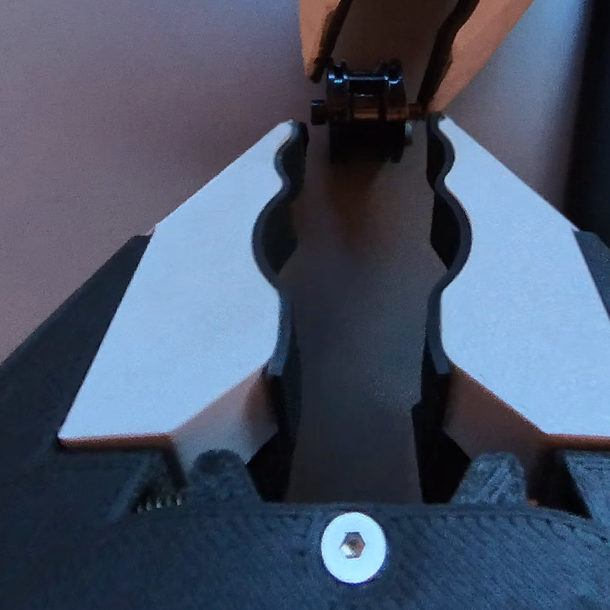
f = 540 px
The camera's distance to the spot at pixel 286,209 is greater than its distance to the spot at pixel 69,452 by 3 cm.
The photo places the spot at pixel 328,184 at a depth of 16 cm.
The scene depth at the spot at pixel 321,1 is 13 cm.
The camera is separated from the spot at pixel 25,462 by 7 cm.
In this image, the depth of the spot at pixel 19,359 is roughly 8 cm.
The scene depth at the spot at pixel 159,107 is 16 cm.
